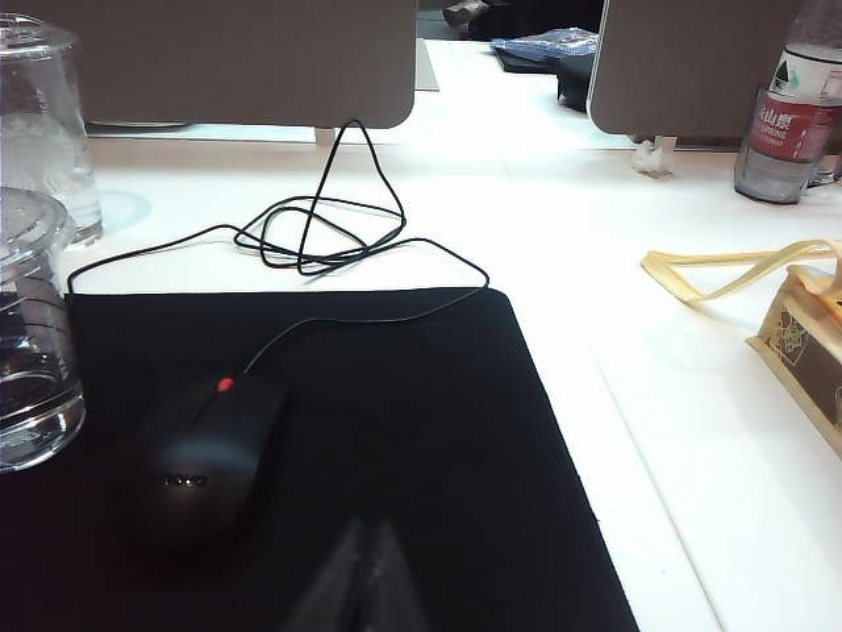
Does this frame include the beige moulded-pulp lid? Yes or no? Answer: No.
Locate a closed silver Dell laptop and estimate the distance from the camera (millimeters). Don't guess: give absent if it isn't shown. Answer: absent
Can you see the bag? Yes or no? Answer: Yes.
